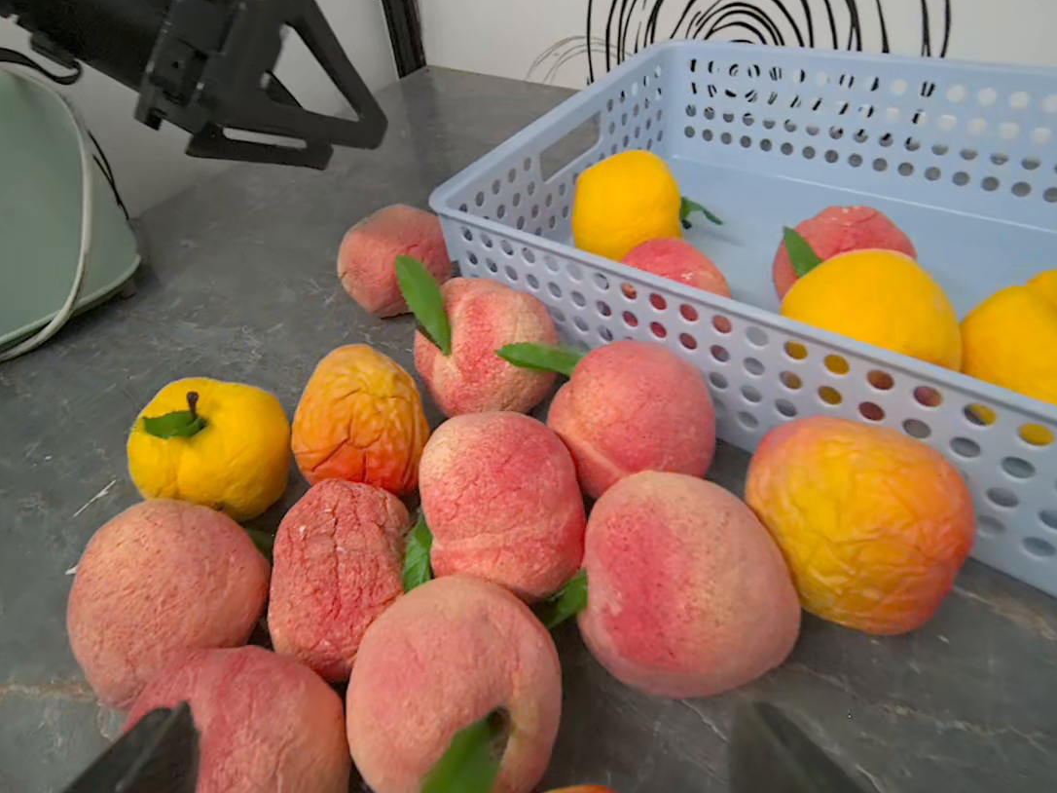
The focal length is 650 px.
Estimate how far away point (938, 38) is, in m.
0.475
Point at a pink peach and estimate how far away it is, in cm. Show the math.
Location: (458, 654)
Edges: (349, 681), (560, 705)
Apparent span = sqrt((560 - 349)^2 + (705 - 681)^2) = 212 px
True span: about 6.5 cm
Depth = focal length * true span / apparent span = 650 * 6.5 / 212 = 19.9 cm
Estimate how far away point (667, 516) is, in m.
0.206
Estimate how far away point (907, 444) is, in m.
0.215
